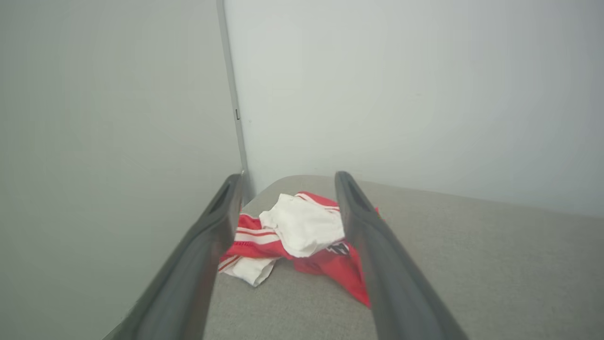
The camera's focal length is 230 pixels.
Tell me the distance from the viewpoint to pixel x=542, y=319.
=> About 0.21 m.
What distance separates pixel x=303, y=154 from the camera?
=> About 0.78 m.
Say how far pixel x=301, y=241 is from pixel x=136, y=246.
=> About 0.49 m.
How far away from the viewer does pixel x=301, y=241 sit?
=> About 0.28 m.
